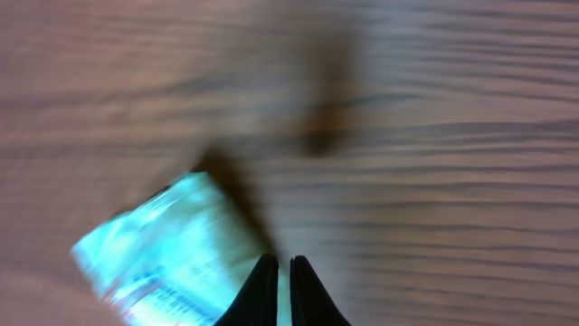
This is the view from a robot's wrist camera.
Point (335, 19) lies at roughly 11.0 centimetres from the camera.
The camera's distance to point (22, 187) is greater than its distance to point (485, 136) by 3.4 centimetres.
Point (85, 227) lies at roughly 15.3 centimetres from the camera.
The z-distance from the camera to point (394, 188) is 12.7 centimetres.
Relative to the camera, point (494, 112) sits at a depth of 11.3 centimetres.
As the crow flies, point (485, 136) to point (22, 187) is 21.9 centimetres.
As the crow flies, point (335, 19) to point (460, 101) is 5.8 centimetres.
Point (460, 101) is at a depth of 11.3 centimetres.
